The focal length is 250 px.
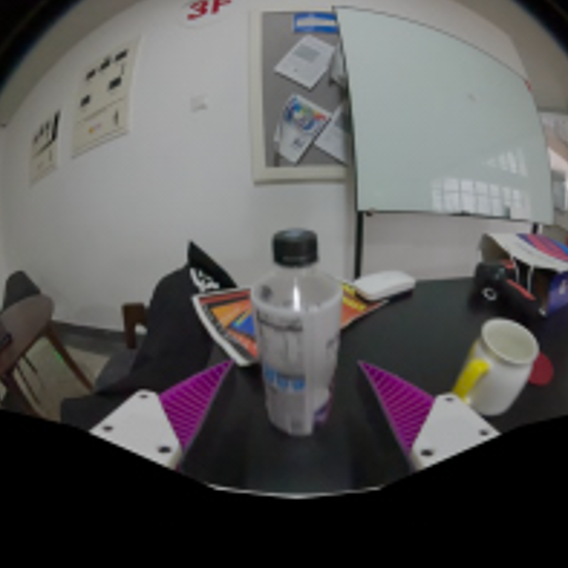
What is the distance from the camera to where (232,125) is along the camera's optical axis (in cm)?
100.4

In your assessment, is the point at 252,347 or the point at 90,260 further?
the point at 90,260

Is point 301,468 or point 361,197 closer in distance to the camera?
point 301,468

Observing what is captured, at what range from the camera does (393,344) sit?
0.332 meters

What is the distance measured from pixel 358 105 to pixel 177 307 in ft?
2.590

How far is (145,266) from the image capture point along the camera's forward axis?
131.4cm

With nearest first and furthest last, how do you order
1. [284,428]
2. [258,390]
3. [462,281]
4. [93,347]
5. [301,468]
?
1. [301,468]
2. [284,428]
3. [258,390]
4. [462,281]
5. [93,347]

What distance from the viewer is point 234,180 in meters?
1.119

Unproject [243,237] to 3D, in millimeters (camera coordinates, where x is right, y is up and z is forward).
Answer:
(-203, 229, 1236)

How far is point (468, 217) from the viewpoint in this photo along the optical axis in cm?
108.6

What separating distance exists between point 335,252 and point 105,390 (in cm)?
113.4

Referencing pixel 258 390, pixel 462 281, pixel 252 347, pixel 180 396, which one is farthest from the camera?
pixel 462 281

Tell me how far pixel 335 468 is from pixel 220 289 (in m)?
0.543

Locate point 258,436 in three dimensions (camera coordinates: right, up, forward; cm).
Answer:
(-2.8, -15.3, 21.8)

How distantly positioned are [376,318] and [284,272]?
28.8cm

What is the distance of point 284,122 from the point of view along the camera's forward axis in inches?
38.68

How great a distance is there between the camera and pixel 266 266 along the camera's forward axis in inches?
50.83

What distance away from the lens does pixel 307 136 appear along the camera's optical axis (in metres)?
1.008

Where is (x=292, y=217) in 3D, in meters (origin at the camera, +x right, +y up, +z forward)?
(0.040, 0.318, 1.184)

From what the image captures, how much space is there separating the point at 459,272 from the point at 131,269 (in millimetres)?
1969

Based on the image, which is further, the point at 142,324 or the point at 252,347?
the point at 142,324

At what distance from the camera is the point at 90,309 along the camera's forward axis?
1.463m

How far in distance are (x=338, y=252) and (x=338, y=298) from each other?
3.664ft
